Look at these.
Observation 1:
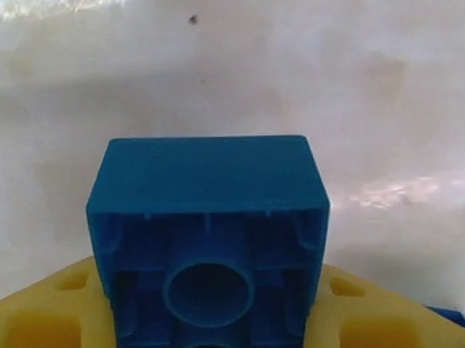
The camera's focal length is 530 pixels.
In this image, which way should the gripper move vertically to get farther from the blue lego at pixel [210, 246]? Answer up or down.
down
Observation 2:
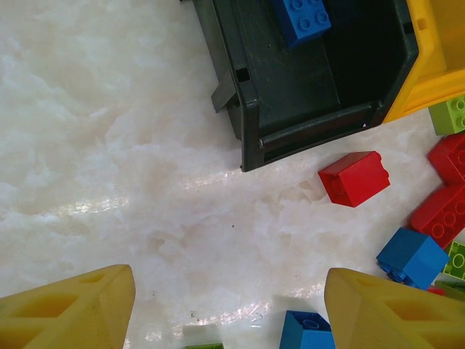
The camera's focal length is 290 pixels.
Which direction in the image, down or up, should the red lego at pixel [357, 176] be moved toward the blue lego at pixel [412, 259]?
down
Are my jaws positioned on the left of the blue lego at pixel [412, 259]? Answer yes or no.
yes
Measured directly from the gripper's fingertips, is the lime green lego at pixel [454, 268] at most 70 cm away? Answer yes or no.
yes
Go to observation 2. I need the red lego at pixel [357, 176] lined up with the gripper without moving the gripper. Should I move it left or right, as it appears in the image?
left
